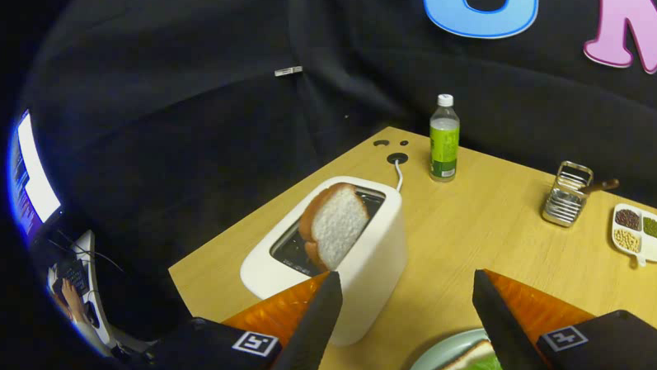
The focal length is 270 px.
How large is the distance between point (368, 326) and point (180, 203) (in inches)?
32.89

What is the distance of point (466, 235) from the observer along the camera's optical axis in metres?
0.437

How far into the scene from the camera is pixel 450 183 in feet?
1.871

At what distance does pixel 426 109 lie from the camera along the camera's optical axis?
0.746 metres

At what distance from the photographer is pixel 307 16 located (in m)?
0.805

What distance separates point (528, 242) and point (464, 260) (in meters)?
0.133

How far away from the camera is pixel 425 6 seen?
532 millimetres

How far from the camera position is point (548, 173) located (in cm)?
51.5

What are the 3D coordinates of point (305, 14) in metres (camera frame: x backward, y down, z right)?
(-0.799, -0.688, -0.138)

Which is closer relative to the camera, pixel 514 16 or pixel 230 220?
pixel 514 16

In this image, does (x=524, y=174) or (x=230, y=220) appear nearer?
(x=524, y=174)

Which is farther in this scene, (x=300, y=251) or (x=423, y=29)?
(x=423, y=29)

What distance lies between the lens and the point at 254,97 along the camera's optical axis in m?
0.904

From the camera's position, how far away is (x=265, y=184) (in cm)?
108.5

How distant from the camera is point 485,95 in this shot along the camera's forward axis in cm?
57.7

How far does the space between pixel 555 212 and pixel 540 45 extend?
43.5 centimetres

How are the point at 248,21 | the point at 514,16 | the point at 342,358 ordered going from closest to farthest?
the point at 342,358
the point at 514,16
the point at 248,21

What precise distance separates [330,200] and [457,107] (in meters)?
0.593

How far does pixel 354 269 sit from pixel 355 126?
85.2 cm

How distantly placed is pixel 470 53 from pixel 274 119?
2.366 feet

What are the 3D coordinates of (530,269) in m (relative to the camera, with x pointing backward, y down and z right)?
(-0.333, 0.171, 0.316)

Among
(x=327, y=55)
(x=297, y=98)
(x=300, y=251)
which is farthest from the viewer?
(x=297, y=98)

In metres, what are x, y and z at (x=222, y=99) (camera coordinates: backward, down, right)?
(-0.839, -0.315, -0.381)
